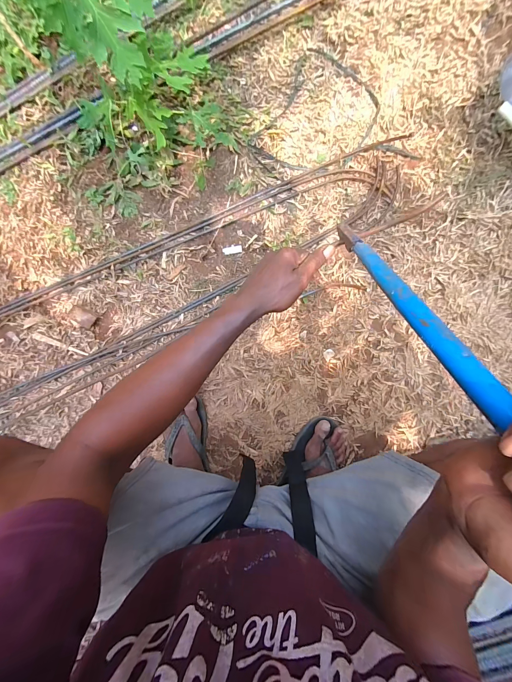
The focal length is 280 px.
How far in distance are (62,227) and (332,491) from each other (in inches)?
32.65

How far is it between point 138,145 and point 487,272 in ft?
2.901

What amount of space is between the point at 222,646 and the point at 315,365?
0.525 metres

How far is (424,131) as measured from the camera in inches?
27.43

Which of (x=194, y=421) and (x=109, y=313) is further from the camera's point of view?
(x=109, y=313)

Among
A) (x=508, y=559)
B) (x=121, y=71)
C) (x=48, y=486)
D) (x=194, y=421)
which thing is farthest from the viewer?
(x=194, y=421)

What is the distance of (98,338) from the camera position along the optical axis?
0.741 metres

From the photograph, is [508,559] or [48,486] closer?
[508,559]

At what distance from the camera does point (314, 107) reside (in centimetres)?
67.5

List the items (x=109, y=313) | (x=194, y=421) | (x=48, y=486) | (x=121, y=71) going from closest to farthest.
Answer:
(x=48, y=486) < (x=121, y=71) < (x=194, y=421) < (x=109, y=313)

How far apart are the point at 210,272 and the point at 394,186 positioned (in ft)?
1.674

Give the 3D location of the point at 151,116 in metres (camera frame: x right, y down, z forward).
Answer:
(-0.185, -0.400, 0.500)

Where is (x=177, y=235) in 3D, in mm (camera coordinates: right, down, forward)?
(-195, -261, 695)

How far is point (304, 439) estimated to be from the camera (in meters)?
0.662

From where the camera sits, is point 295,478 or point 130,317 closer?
point 295,478

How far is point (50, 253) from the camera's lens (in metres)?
0.695

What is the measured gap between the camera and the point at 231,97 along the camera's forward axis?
26.41 inches

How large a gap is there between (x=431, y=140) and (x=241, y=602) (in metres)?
0.973

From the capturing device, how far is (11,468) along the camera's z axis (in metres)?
0.322

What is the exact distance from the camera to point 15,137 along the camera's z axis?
0.697 m

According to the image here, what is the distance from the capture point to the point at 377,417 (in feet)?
2.184

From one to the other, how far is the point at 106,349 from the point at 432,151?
0.978 m

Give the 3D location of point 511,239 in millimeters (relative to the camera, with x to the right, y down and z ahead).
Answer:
(608, -241, 668)
